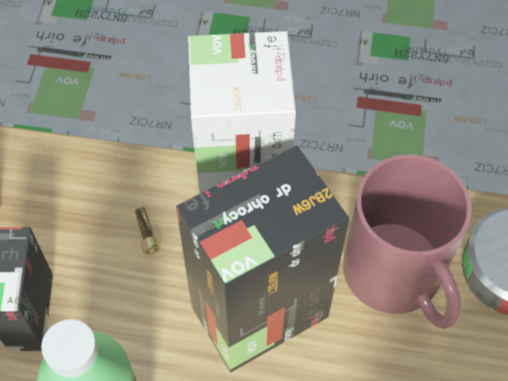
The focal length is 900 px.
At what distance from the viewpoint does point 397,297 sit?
690 mm

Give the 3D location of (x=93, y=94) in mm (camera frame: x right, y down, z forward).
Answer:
(-306, -182, 1712)

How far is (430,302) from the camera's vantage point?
0.69 m

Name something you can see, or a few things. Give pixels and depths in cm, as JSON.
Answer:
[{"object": "mug", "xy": [409, 221], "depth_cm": 74.4}]

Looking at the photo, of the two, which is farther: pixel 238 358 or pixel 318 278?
pixel 238 358

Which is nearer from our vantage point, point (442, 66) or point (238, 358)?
point (238, 358)

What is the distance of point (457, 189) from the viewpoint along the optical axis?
0.66 metres

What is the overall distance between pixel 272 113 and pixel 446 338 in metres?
0.26

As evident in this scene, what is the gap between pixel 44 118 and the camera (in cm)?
168.6

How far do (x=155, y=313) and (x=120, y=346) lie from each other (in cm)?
15.1

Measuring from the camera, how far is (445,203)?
0.69 m

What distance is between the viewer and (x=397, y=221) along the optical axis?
2.462ft

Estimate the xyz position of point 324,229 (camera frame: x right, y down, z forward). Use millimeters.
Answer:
(44, 25, 561)

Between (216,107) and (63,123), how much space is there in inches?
45.41

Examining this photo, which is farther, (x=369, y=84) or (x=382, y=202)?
(x=369, y=84)

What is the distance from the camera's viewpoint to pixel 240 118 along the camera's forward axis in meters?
0.58

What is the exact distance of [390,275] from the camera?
659mm

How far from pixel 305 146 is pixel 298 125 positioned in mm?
47
